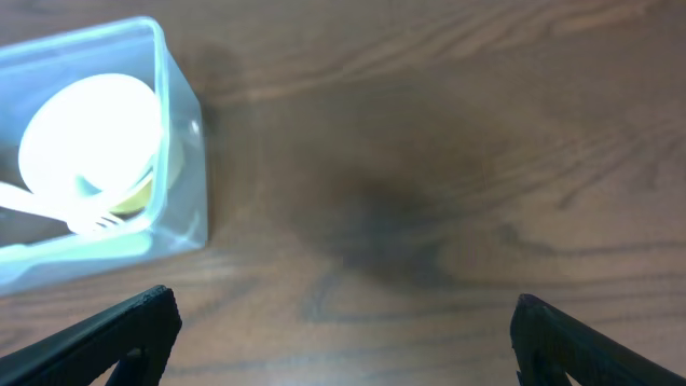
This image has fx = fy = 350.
Q: which of the point at x=584, y=286 and the point at x=206, y=216 does the camera see from farther away
A) the point at x=206, y=216
B) the point at x=584, y=286
A: A
Q: Of the point at x=181, y=171 and the point at x=623, y=110, which one is farther from the camera?
A) the point at x=623, y=110
B) the point at x=181, y=171
A: A
Q: the point at x=219, y=267 or the point at x=461, y=26 nearer to camera
A) the point at x=219, y=267
B) the point at x=461, y=26
A: A
Q: Report the depth value at the point at x=211, y=160.
A) 78.4 cm
B) 51.7 cm
C) 34.1 cm
A: C
Q: distance from the point at x=181, y=171 to the point at x=623, y=110?
A) 75.3 cm
B) 279.6 cm
C) 145.1 cm
D) 39.0 cm
A: D
Q: From the point at x=461, y=26, how far is the point at x=211, y=160?
A) 29.7 cm
B) 63.0 cm
A: A
